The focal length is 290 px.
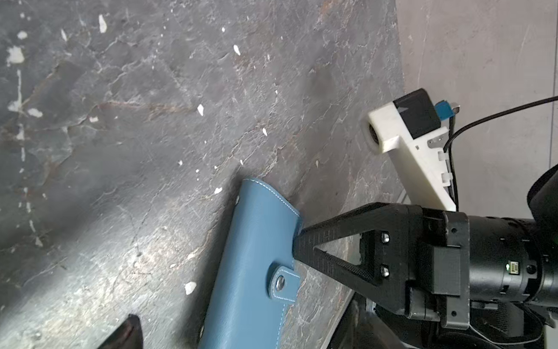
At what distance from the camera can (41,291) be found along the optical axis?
0.344ft

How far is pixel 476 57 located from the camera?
0.48 metres

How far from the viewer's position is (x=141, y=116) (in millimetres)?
136

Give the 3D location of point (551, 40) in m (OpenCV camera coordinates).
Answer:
(0.372, -0.173, 0.430)

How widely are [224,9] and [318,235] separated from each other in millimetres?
157

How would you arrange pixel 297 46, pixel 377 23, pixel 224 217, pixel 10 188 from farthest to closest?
pixel 377 23 → pixel 297 46 → pixel 224 217 → pixel 10 188

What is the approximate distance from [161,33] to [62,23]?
0.05 m

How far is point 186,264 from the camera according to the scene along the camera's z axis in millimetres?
160

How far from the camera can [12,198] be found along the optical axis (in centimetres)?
9.7

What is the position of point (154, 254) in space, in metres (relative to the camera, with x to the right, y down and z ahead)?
(-0.066, 0.039, 0.144)

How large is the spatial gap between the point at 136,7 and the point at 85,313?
0.445ft

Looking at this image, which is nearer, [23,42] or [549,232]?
[23,42]

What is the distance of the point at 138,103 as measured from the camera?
13.5 cm

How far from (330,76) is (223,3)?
144 mm

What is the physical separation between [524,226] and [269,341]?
18.8cm

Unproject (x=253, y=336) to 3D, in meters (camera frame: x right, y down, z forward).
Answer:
(-0.017, 0.093, 0.177)

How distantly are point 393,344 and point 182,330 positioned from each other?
4.86 inches

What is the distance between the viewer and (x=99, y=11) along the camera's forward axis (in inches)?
4.72

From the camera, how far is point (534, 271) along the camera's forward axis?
202 mm

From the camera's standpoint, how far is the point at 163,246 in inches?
5.82

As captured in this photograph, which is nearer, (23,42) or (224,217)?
(23,42)

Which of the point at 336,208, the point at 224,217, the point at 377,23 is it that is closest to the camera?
the point at 224,217

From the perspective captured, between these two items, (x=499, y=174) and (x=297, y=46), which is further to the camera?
(x=499, y=174)
